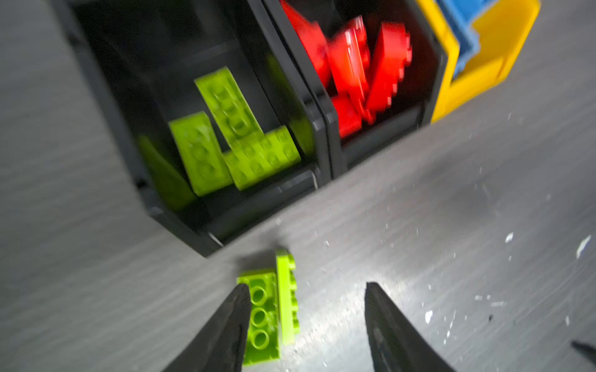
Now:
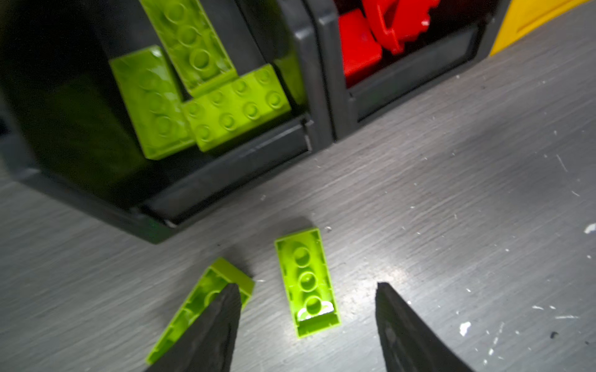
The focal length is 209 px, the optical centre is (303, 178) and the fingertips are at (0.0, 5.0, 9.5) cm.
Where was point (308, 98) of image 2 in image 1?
[317, 157]
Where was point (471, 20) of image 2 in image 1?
[416, 102]
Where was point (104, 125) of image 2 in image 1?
[166, 169]
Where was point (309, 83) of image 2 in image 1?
[319, 150]
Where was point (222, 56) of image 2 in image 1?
[252, 120]
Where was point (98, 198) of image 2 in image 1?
[185, 225]
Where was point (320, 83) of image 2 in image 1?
[326, 149]
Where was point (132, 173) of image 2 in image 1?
[186, 204]
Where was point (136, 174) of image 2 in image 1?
[190, 205]
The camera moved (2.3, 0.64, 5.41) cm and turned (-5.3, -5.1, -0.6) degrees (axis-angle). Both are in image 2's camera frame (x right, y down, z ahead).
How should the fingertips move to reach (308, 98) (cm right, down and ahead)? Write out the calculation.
In image 1: (317, 157)
Lens distortion: small, but non-square pixels can throw off triangulation
Depth by eye ≈ 9.9 cm
Right of the camera ≈ 0.2 cm
Down from the camera ≈ -3.6 cm
From the fingertips = (right, down, depth) - fingertips = (0.2, -3.6, 9.9) - (0.0, 5.0, 9.5) = (0.2, -8.6, 0.4) cm
Between the fingers? no
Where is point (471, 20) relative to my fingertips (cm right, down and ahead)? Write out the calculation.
In image 1: (416, 102)
Lens distortion: small
Without the rotation = (416, 102) rotated by (5.3, 5.1, 0.6) degrees = (448, 76)
Disparity in y = 76 - 20 = 56 px
Pixels from centre = 76 - 178 = -102 px
Depth = (focal length * move down - pixels from centre * move ahead) / disparity = (209 * 0.64 - (-102) * 5.41) / 56 = (133.76 - (-551.82)) / 56 = 685.58 / 56 = 12.2 cm
Right of the camera ≈ 9.9 cm
Down from the camera ≈ -8.7 cm
From the fingertips = (right, down, depth) - fingertips = (9.9, -8.7, 12.2) - (0.0, 5.0, 9.5) = (9.9, -13.7, 2.7) cm
Between the fingers? no
